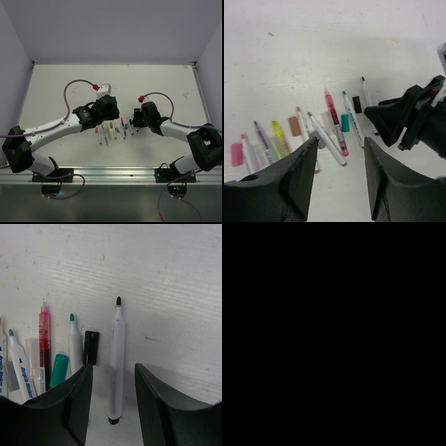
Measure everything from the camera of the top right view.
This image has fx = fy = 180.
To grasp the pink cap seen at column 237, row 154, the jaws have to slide left.
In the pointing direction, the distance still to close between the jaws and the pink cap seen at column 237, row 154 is 44 mm.
